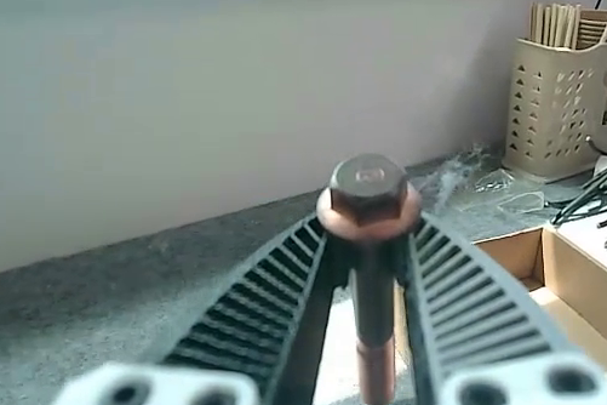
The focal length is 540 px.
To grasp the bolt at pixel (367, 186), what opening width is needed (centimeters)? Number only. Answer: 1.6
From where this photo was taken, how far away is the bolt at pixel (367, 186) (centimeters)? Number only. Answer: 11.2
